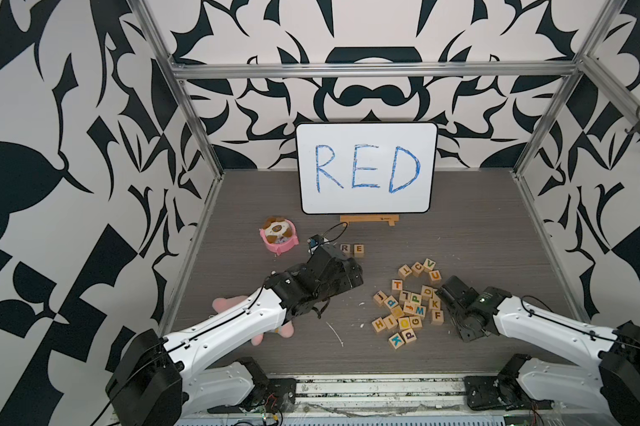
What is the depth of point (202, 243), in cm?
103.7
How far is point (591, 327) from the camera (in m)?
0.487
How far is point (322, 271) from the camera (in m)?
0.612
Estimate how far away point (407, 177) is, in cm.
99.1
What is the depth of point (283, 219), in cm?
100.1
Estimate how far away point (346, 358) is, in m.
0.814
